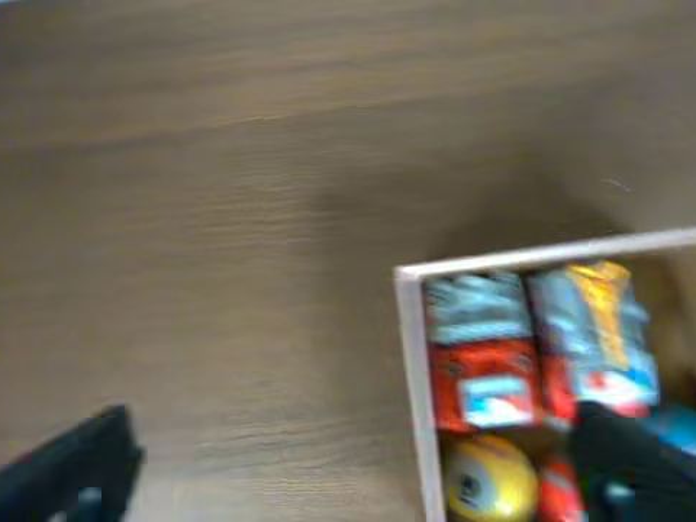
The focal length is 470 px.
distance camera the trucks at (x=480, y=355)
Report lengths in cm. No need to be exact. 27 cm
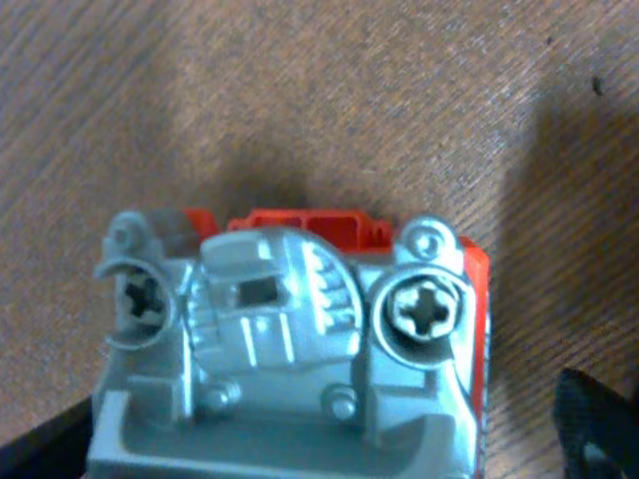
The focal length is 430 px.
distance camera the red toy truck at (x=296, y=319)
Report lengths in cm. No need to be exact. 6 cm
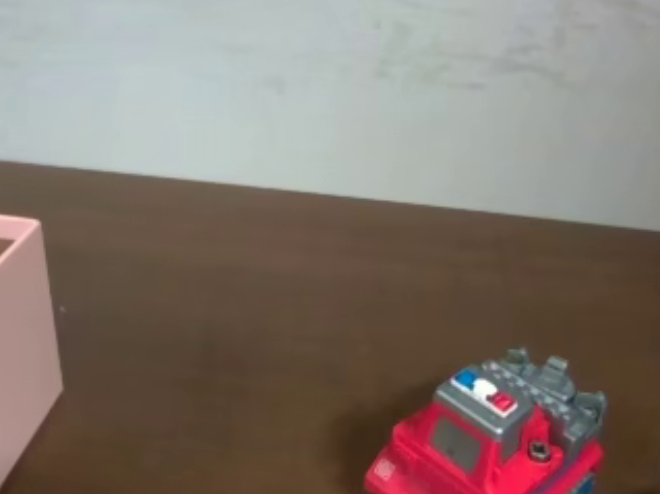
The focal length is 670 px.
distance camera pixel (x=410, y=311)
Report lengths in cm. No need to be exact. 46 cm
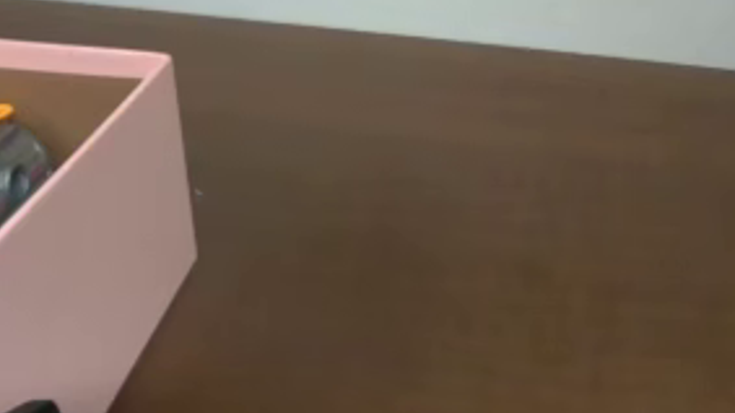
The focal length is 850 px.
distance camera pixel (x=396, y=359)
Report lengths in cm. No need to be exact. 35 cm
